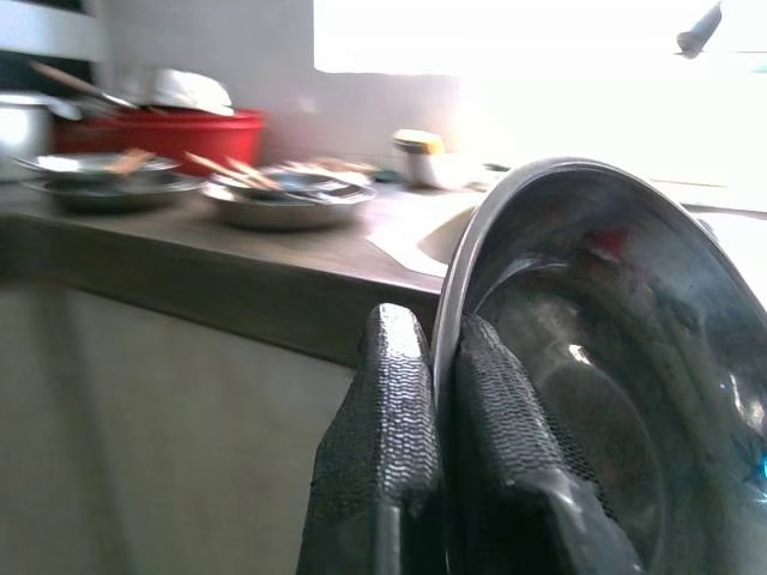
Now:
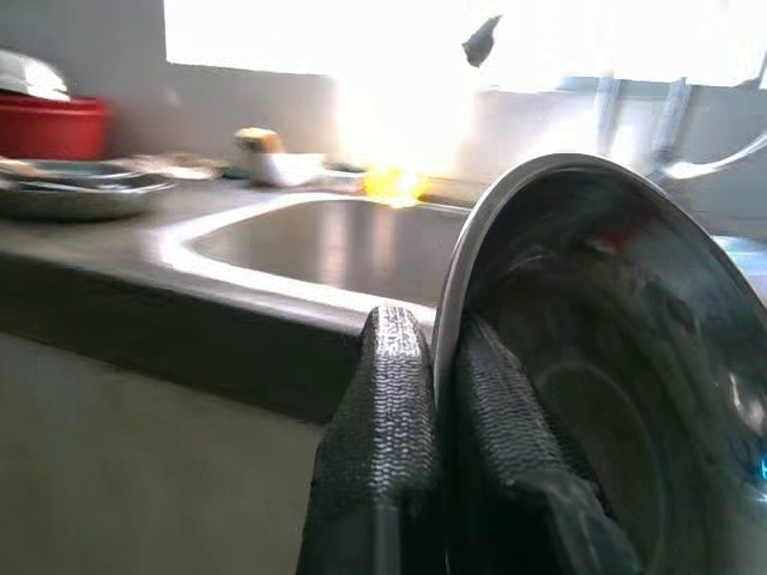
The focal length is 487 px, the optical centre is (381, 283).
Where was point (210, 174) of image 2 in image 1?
[364, 178]
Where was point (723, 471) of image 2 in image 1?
moved
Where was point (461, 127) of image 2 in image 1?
[625, 118]
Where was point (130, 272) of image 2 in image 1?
[388, 280]
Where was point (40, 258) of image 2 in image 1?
[297, 267]
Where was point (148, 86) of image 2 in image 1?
[298, 96]
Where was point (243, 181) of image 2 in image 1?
[398, 184]
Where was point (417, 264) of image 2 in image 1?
hidden
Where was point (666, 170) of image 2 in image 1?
out of view
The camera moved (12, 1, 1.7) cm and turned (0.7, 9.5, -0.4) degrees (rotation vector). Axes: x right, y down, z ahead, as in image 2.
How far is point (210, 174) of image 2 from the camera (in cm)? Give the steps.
Match in image 1: (364, 178)
Lens distortion: small
Without the rotation = (364, 178) rotated by (-0.7, -9.5, 0.4) degrees = (283, 182)
Parallax in x = 283 - 210 = 73 px
Pixels from centre = 283 - 381 = -98 px
Depth = (focal length · move right - pixels from centre · move ahead) / parallax = (487 · 12 - (-98) · 1.7) / 73 = (5844 - (-166.6)) / 73 = 6010.6 / 73 = 82.3 cm
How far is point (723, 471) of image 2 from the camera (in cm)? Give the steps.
Match in image 1: it moved, so can't triangulate
Depth ≈ 15.6 cm
